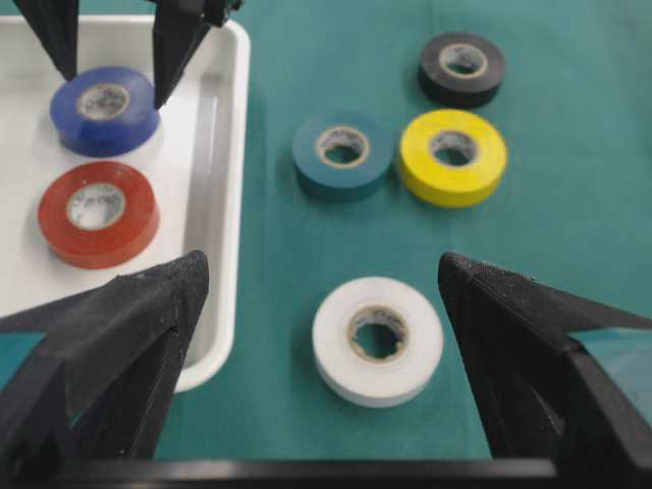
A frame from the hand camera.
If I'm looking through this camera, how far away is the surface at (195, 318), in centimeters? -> approximately 15.7 cm
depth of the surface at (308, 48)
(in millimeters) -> approximately 549 mm
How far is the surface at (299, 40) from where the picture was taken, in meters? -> approximately 0.554 m
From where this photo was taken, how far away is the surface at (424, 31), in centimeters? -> approximately 56.4 cm
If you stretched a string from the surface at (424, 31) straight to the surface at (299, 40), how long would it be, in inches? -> approximately 4.3 in
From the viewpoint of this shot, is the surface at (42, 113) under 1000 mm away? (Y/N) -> Y
